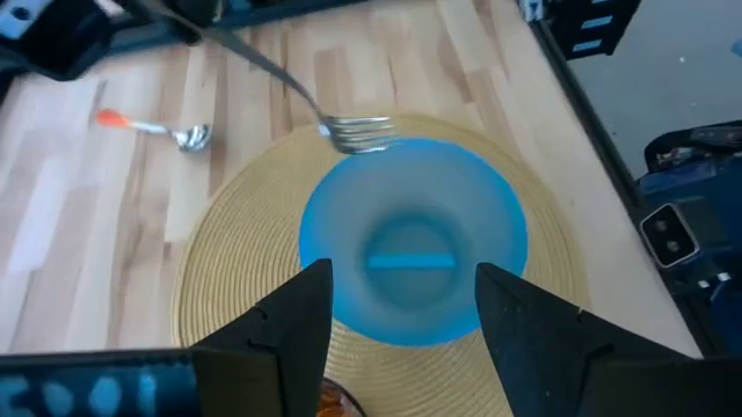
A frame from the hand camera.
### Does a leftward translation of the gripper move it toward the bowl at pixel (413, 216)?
no

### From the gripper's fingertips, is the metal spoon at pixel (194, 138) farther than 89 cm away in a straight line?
no

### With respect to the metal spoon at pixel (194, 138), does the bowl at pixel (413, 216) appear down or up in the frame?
down

